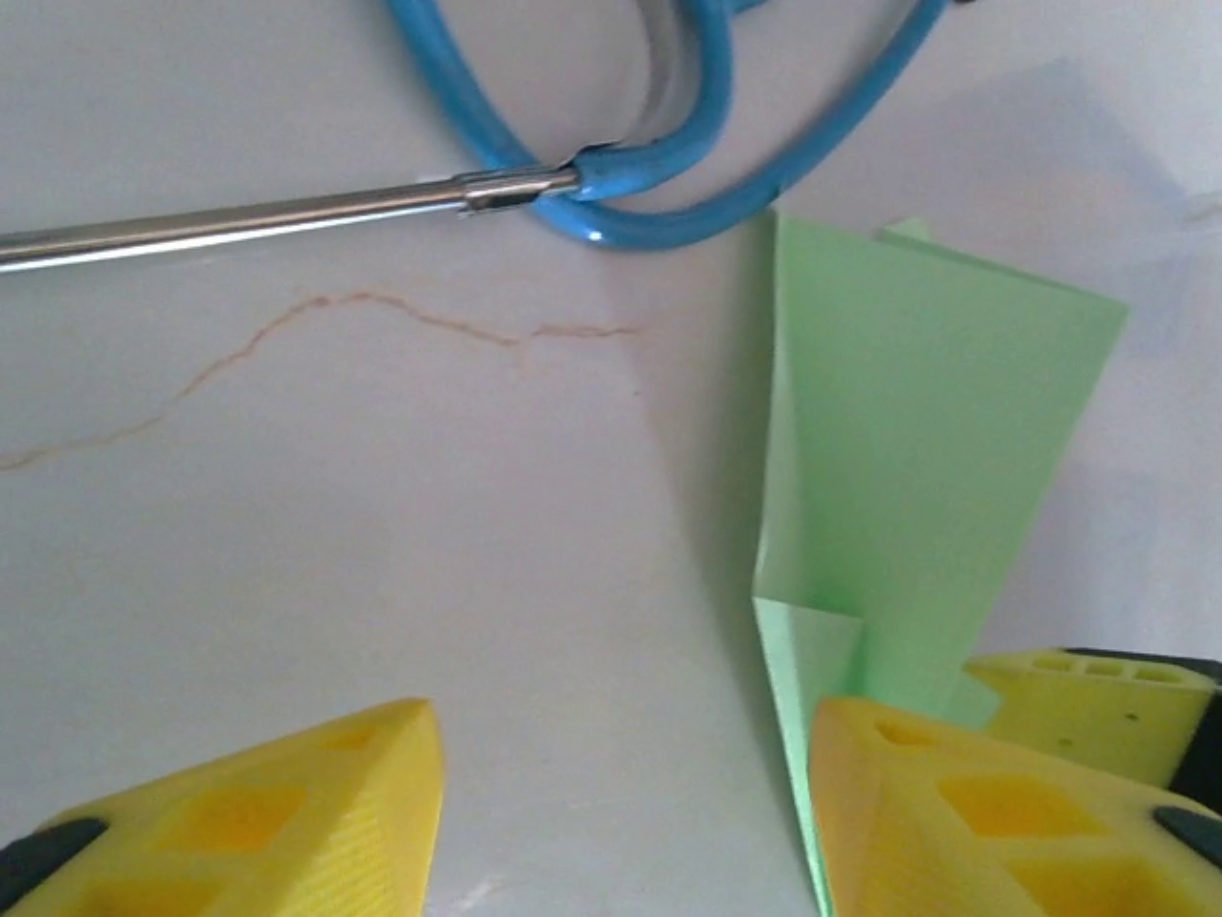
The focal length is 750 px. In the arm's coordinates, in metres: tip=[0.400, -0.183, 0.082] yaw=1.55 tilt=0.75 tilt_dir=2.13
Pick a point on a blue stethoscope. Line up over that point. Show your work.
Blue stethoscope: at (569, 195)
Going straight down, the gripper lands at: (421, 626)
Offset right in the image ≈ 0.026 m
Offset up in the image ≈ 0.082 m
Image right, in the arm's axes = (cos(yaw), sin(yaw)) = (cos(1.55), sin(1.55)) = (0.021, 1.000)
Image up, in the arm's axes = (-sin(yaw), cos(yaw)) = (-1.000, 0.021)
Move = offset right × image right + offset up × image up = 0.026 × (0.021, 1.000) + 0.082 × (-1.000, 0.021) = (-0.081, 0.028) m
Target = tip + move = (0.400, -0.183) + (-0.081, 0.028) = (0.319, -0.155) m
Distance to move = √((-0.081)² + 0.028²) = 0.086 m
Lined up before the move (within 0.02 m)? 0.086 ≥ 0.02, so no
